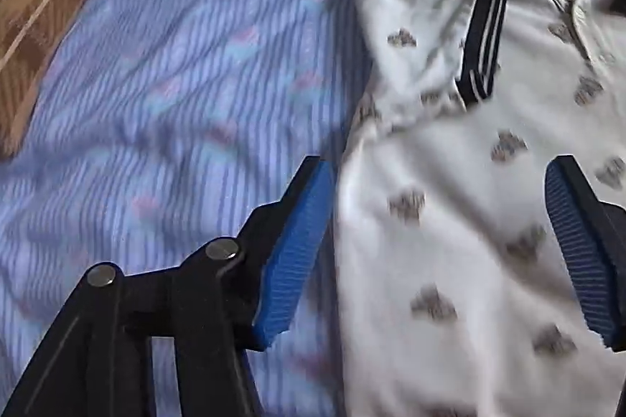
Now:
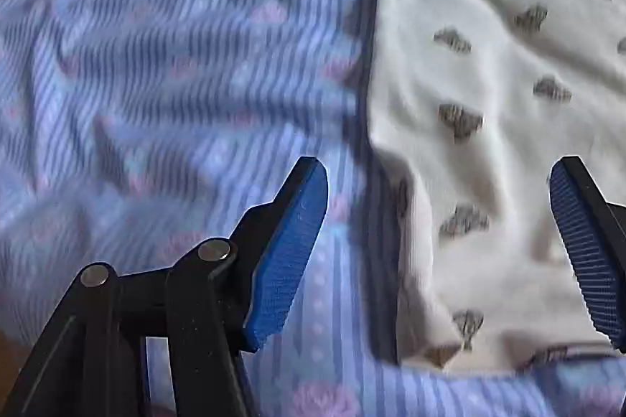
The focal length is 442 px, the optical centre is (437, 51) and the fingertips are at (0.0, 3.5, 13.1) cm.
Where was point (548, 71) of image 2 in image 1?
[548, 316]
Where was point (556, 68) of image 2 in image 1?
[557, 309]
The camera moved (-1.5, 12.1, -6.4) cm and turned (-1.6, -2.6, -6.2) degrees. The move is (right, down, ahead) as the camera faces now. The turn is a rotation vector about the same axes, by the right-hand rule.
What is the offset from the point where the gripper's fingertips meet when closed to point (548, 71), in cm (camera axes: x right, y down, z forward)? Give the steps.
Match in image 1: (548, 316)
Lens distortion: too large to triangulate
Estimated depth ≈ 25.0 cm
Right of the camera = (x − centre x) × depth ÷ focal length = (548 − 437) × 25.0 ÷ 442 = 6.3 cm
Down from the camera = (y − centre y) × depth ÷ focal length = (71 − 51) × 25.0 ÷ 442 = 1.1 cm
From the fingertips = (right, down, depth) − fingertips = (6.3, 1.1, 25.0) − (0.0, 3.5, 13.1) = (6.3, -2.4, 11.9) cm
If I closed now, would that point be between the fingertips? no
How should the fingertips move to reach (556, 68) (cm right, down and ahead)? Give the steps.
Match in image 1: (557, 309)
Lens distortion: too large to triangulate
Estimated depth ≈ 25.1 cm
Right of the camera = (x − centre x) × depth ÷ focal length = (556 − 437) × 25.1 ÷ 442 = 6.8 cm
Down from the camera = (y − centre y) × depth ÷ focal length = (68 − 51) × 25.1 ÷ 442 = 1.0 cm
From the fingertips = (right, down, depth) − fingertips = (6.8, 1.0, 25.1) − (0.0, 3.5, 13.1) = (6.8, -2.5, 12.0) cm
If I closed now, would that point be between the fingertips? no
